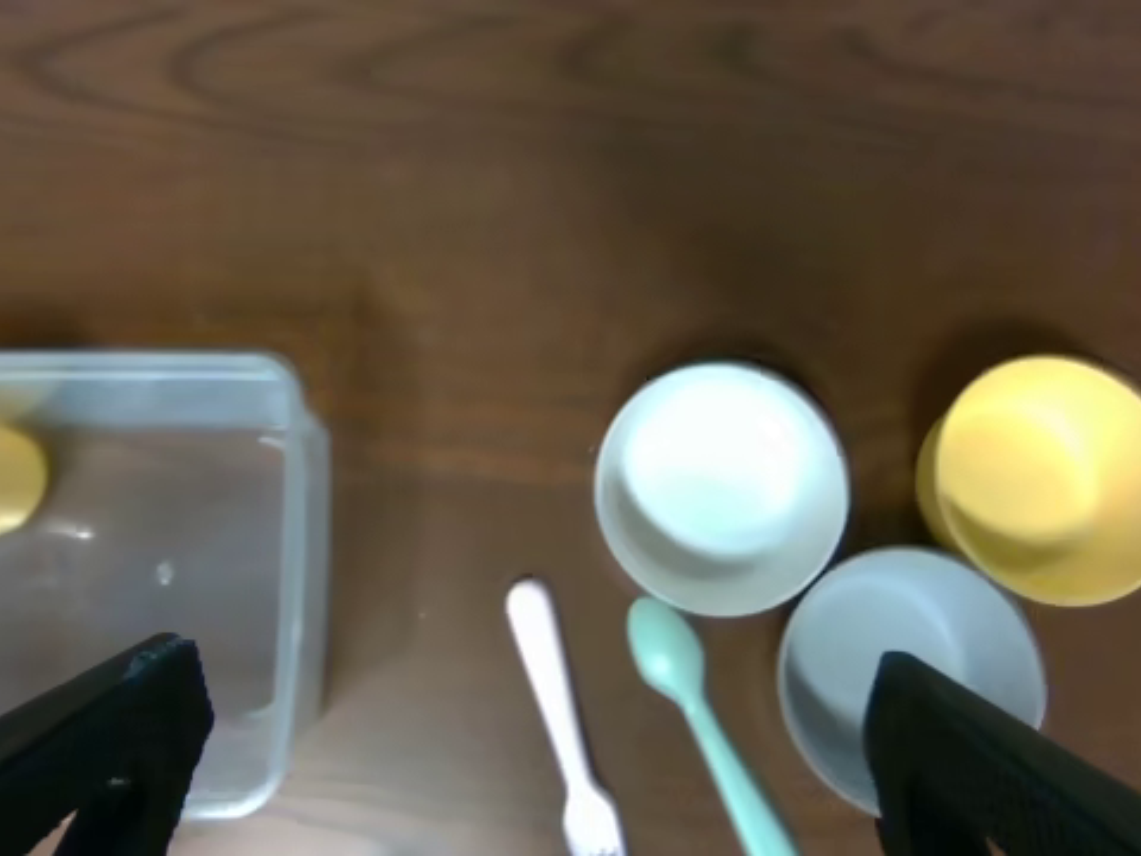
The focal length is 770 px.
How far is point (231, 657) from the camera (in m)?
0.396
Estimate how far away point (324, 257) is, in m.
0.438
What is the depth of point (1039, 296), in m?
0.430
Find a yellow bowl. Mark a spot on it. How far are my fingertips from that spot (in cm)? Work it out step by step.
Where the fingertips would meet: pixel (523, 708), depth ≈ 9.5 cm
Yellow bowl: pixel (1051, 476), depth ≈ 40.8 cm
Forward = object depth - fingertip depth = 40.8 - 9.5 = 31.3 cm
Right of the fingertips ≈ 28.1 cm
Down from the fingertips ≈ -0.7 cm
Distance = √(forward² + right² + down²) = √(31.3² + 28.1² + (-0.7)²) = 42.1 cm
